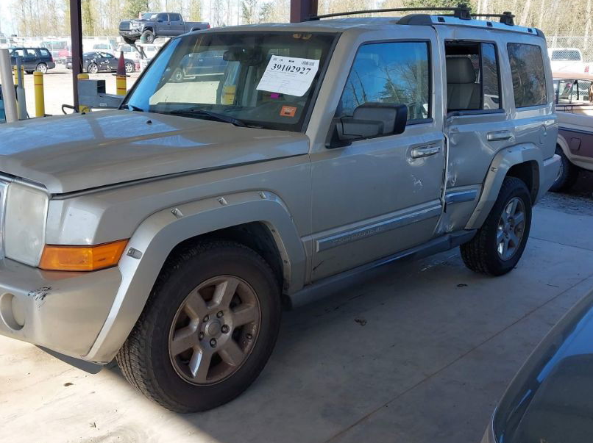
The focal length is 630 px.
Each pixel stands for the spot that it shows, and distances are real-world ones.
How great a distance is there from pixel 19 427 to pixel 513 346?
9.61ft

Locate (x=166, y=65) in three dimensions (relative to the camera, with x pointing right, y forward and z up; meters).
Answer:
(-0.89, 4.21, 1.06)

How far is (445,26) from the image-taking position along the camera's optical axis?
4.33 m

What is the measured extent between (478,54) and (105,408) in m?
3.57

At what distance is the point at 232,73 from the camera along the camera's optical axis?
383cm

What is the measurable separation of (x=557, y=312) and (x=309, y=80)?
2.58 m

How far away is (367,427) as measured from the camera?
3.10 meters

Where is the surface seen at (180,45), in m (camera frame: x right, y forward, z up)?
(-0.80, 4.28, 1.22)

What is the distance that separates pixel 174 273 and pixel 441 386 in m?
1.68

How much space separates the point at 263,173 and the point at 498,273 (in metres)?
2.90

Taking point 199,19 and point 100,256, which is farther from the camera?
point 199,19

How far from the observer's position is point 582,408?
159 centimetres

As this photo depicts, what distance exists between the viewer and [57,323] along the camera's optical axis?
243cm

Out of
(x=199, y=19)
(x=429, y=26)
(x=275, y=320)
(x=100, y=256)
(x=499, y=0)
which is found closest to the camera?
(x=100, y=256)

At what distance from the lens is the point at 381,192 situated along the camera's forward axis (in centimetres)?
380

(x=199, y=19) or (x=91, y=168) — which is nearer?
(x=91, y=168)

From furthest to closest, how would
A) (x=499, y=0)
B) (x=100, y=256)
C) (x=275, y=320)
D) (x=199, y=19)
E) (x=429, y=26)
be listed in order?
(x=199, y=19) → (x=499, y=0) → (x=429, y=26) → (x=275, y=320) → (x=100, y=256)

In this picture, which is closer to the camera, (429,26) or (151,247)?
(151,247)

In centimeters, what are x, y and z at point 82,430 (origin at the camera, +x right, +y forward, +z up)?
(-102, 294, -99)

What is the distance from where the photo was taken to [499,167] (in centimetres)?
477

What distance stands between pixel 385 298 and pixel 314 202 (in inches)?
62.9

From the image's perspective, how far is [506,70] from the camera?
16.1 ft

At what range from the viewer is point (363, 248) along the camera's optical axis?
150 inches
